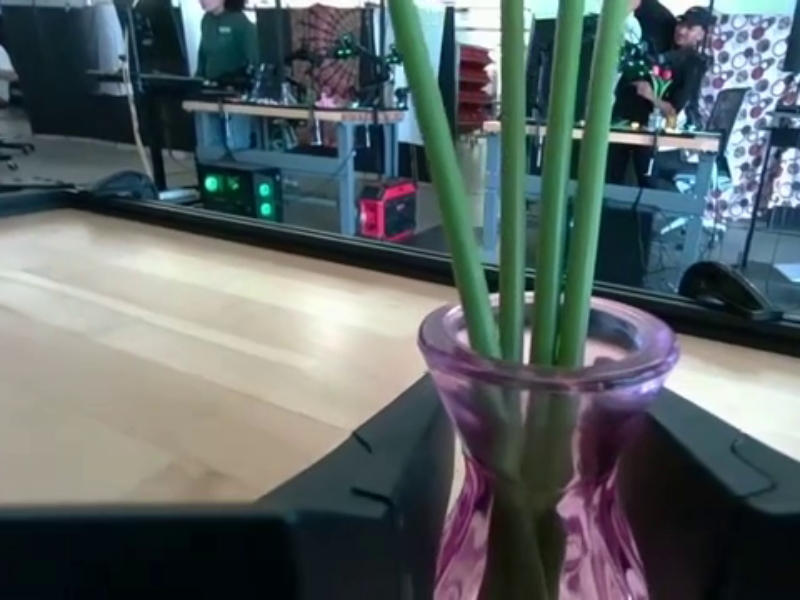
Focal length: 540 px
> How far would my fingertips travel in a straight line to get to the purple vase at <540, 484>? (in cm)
2.8
